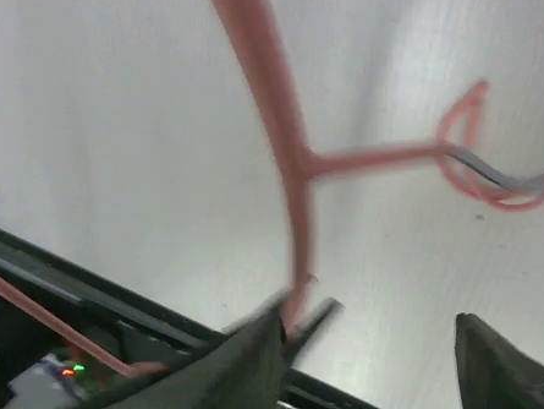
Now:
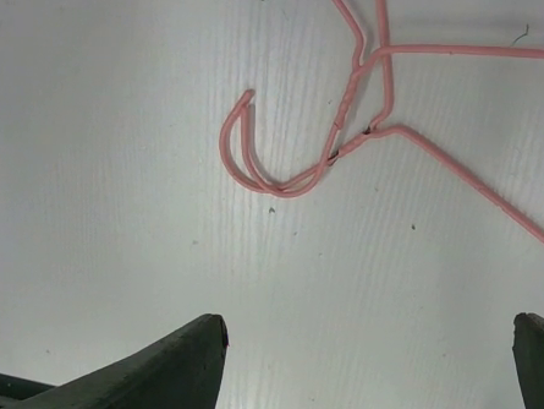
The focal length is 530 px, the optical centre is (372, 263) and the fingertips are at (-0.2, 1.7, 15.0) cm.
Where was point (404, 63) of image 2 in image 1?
out of view
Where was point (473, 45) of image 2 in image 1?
out of view
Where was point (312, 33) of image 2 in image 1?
out of view
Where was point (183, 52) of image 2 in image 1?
[414, 31]
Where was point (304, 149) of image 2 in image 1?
[535, 159]
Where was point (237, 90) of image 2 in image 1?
[469, 80]
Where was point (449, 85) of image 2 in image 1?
out of view
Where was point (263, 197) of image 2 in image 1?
[473, 203]
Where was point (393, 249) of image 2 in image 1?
out of view
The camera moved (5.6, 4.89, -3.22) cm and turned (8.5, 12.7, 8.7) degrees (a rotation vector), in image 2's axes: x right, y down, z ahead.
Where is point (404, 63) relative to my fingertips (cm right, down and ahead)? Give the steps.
In image 1: out of view, so can't triangulate
Depth ≈ 28.9 cm
Right of the camera = (x - centre x) × depth / focal length = (404 - 372) × 28.9 / 530 = 1.7 cm
Down from the camera = (y - centre y) × depth / focal length = (63 - 263) × 28.9 / 530 = -10.9 cm
Offset = (right, down, depth) - fingertips = (1.7, -10.9, 28.9) - (-0.2, 1.7, 15.0) = (1.9, -12.6, 13.9) cm
Between the fingers? no
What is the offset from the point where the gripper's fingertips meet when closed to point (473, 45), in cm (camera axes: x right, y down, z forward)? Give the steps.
In image 1: out of view, so can't triangulate
Depth ≈ 28.1 cm
Right of the camera = (x - centre x) × depth / focal length = (473 - 372) × 28.1 / 530 = 5.4 cm
Down from the camera = (y - centre y) × depth / focal length = (45 - 263) × 28.1 / 530 = -11.6 cm
Offset = (right, down, depth) - fingertips = (5.4, -11.6, 28.1) - (-0.2, 1.7, 15.0) = (5.6, -13.3, 13.1) cm
Between the fingers? no
